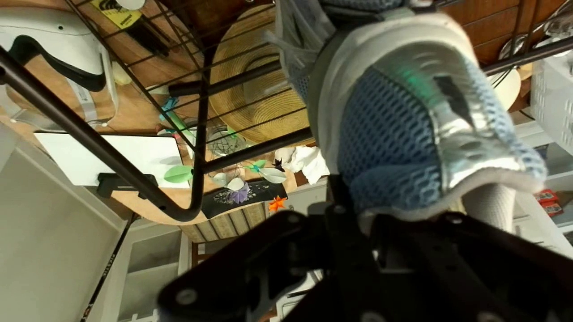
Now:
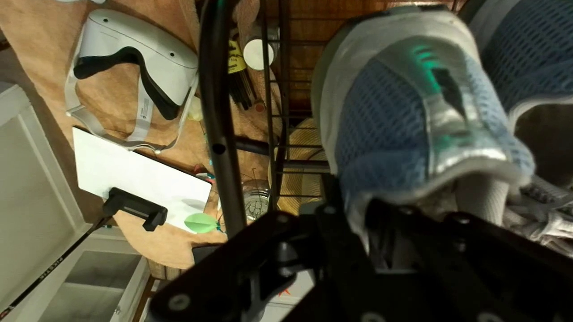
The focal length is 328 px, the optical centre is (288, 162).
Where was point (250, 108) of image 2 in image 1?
[170, 52]
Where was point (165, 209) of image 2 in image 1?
[152, 175]
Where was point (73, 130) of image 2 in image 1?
[36, 135]
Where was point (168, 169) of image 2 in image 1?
[134, 139]
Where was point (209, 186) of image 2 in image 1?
[174, 140]
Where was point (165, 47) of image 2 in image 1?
[50, 23]
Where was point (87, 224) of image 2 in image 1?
[125, 221]
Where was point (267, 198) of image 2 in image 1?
[227, 132]
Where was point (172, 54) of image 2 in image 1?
[60, 28]
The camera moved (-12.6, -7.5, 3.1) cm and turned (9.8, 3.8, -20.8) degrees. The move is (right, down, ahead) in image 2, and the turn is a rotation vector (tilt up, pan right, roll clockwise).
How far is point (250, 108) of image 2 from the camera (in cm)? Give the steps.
In image 1: (170, 52)
Lens distortion: small
Corrected for the turn = (170, 52) rotated by (-9.8, -3.8, 20.8) degrees = (188, 72)
Parallax in x = 188 - 250 = -62 px
Pixels from centre = 188 - 288 = -100 px
Depth = (focal length * move right - pixels from centre * move ahead) / parallax = (328 * (-12.6) - (-100) * 3.1) / (-62) = (-4132.8 - (-310)) / (-62) = -3822.8 / (-62) = 61.7 cm
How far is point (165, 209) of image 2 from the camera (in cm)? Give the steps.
In image 1: (152, 175)
Lens distortion: small
Corrected for the turn = (152, 175) rotated by (-9.8, -3.8, 20.8) degrees = (119, 176)
Parallax in x = 119 - 165 = -46 px
Pixels from centre = 119 - 288 = -169 px
Depth = (focal length * move right - pixels from centre * move ahead) / parallax = (328 * (-12.6) - (-169) * 3.1) / (-46) = (-4132.8 - (-523.9)) / (-46) = -3608.9 / (-46) = 78.5 cm
